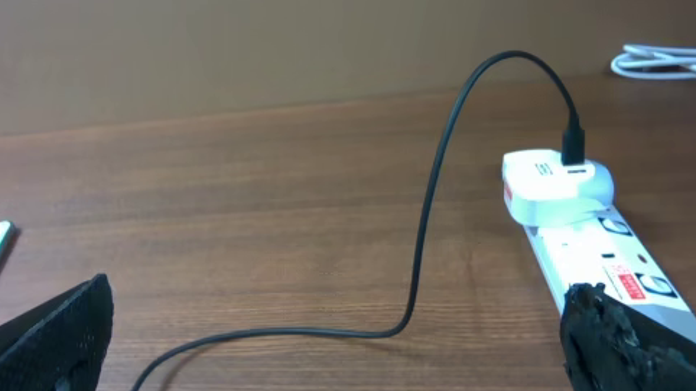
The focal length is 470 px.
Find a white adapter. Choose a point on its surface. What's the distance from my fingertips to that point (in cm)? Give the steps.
Where the fingertips would meet: pixel (336, 306), depth ≈ 9.5 cm
White adapter: pixel (555, 194), depth ≈ 31.8 cm
Ahead = object depth - fingertip depth = 31.8 - 9.5 = 22.3 cm
Right of the fingertips ≈ 14.8 cm
Down from the fingertips ≈ 0.6 cm
Total distance = √(ahead² + right² + down²) = √(22.3² + 14.8² + 0.6²) = 26.8 cm
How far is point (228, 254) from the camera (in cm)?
38.6
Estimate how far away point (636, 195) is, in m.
0.385
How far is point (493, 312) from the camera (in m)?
0.302
